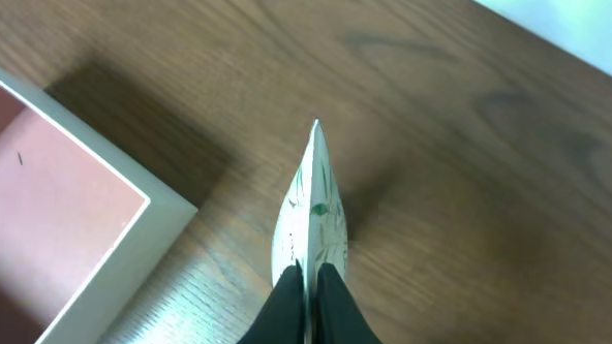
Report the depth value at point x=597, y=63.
Looks like 30.6 centimeters.

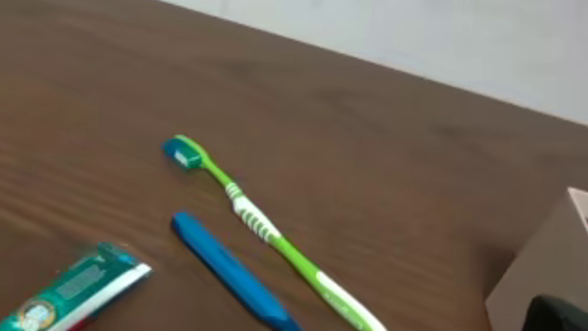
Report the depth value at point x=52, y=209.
Looks like 32.9 centimeters.

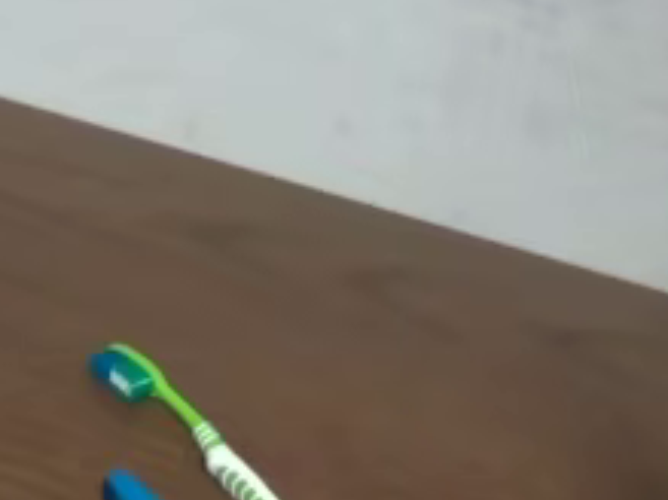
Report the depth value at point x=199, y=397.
Looks like 40.5 centimeters.

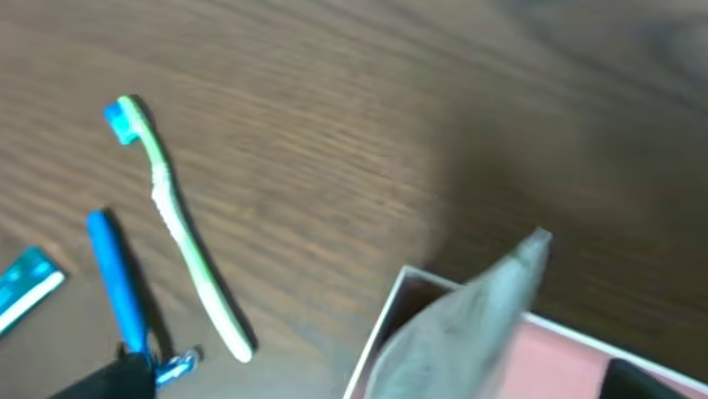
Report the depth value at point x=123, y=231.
Looks like 31.7 centimeters.

